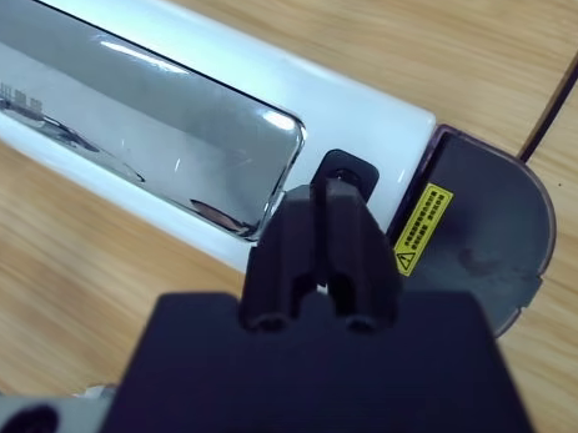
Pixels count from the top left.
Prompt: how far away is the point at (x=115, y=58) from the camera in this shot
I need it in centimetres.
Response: 14.7 centimetres.

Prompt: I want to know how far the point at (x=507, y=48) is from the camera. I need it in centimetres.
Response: 29.8 centimetres.

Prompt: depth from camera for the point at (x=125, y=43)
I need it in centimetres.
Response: 14.9 centimetres.

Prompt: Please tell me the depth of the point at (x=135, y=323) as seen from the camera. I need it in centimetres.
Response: 43.1 centimetres.

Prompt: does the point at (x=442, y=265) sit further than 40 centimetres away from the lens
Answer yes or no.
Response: No.

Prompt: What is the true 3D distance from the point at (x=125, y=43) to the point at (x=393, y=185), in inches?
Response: 4.6 inches.

